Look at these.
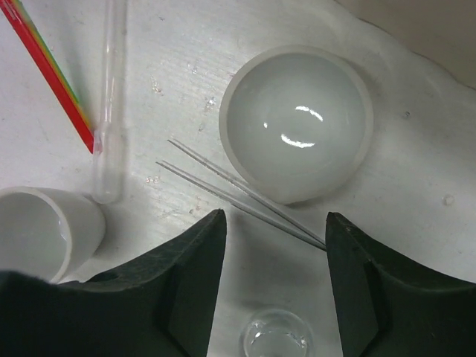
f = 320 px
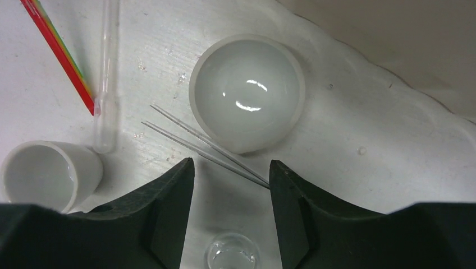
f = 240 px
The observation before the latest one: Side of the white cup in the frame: left.
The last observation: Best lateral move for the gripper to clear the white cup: right.
